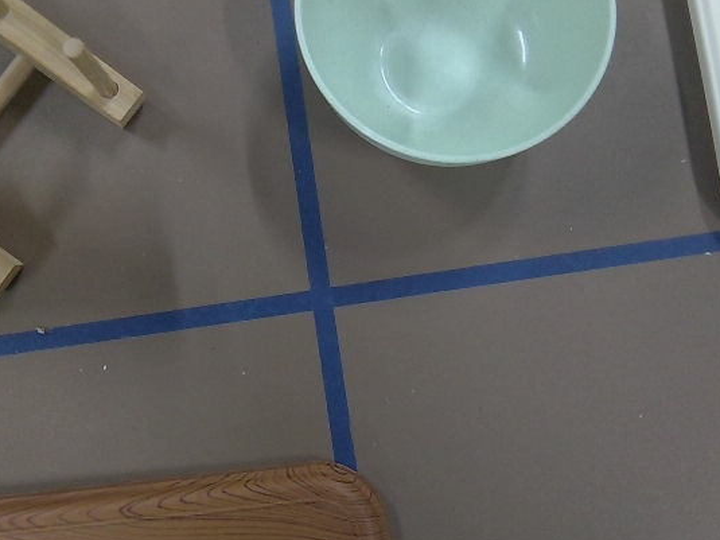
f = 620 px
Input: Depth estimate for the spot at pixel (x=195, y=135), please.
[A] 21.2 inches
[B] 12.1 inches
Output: [B] 12.1 inches
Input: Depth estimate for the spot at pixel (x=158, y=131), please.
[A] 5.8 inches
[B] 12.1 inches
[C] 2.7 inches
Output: [B] 12.1 inches
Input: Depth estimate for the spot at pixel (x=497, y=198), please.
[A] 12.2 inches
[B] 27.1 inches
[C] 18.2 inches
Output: [A] 12.2 inches
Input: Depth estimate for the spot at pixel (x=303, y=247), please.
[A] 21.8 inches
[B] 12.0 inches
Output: [B] 12.0 inches
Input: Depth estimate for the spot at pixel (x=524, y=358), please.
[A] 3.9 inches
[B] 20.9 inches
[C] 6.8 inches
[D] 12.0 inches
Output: [D] 12.0 inches
